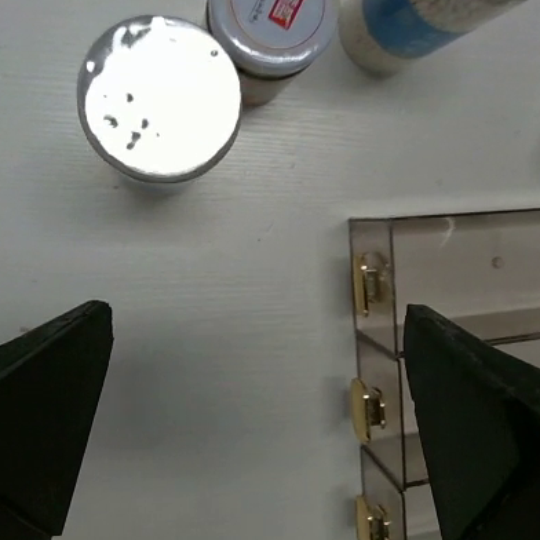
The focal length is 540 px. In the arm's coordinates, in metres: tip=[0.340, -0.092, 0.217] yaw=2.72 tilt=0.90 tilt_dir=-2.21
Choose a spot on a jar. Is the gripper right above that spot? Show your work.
Jar: pixel (272, 7)
Where the gripper would land: (184, 277)
Gap right in the image ≈ 0.030 m
Gap up in the image ≈ 0.129 m
Image right, in the arm's axes = (cos(yaw), sin(yaw)) = (cos(2.72), sin(2.72)) = (-0.912, 0.409)
Image up, in the arm's axes = (-sin(yaw), cos(yaw)) = (-0.409, -0.912)
Move = gap right · image right + gap up · image up = 0.030 · (-0.912, 0.409) + 0.129 · (-0.409, -0.912) = (-0.080, -0.105) m
New position = tip + move = (0.340, -0.092) + (-0.080, -0.105) = (0.260, -0.197) m
Distance to move = √((-0.080)² + (-0.105)²) = 0.132 m
Lined up (within 0.02 m)? 0.132 ≥ 0.02, so no
